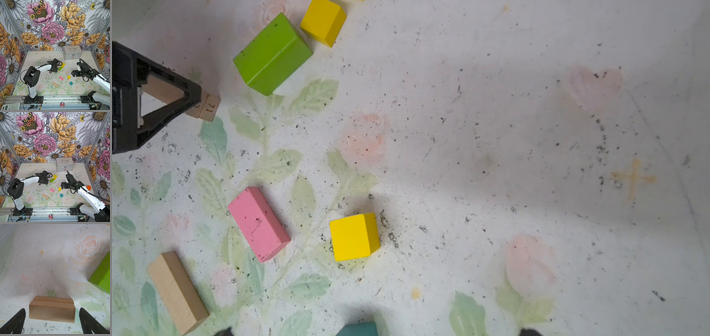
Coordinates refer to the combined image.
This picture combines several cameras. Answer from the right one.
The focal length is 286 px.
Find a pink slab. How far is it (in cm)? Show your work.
Location: (259, 224)
Edge pixels: (240, 193), (277, 252)
Apparent span = √((277 − 240)² + (252 − 193)²) = 70 px
True span ≈ 6.2 cm
Distance from the camera = focal length × true span / apparent span = 286 × 6.2 / 70 = 25.3 cm
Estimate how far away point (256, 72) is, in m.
0.250
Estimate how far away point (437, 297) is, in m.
0.227
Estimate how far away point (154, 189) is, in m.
0.311
